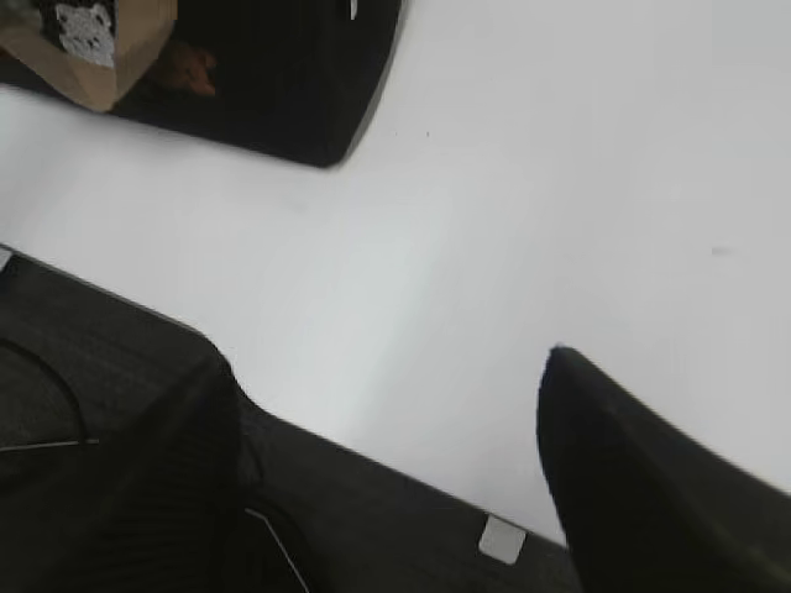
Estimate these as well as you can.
### pointing line of jaws within 4 cm of the bag at [297, 73]
Nope.

### Find the distance between the bag at [297, 73] and the camera. Give it in cm.
Somewhere near 28.9 cm.

